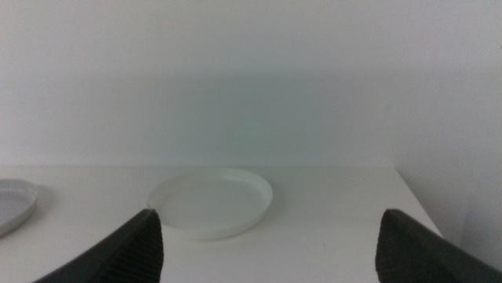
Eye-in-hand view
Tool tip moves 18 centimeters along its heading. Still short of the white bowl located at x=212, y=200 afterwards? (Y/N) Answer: Y
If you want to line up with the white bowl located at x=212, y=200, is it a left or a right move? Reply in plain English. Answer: Confirmed: left.
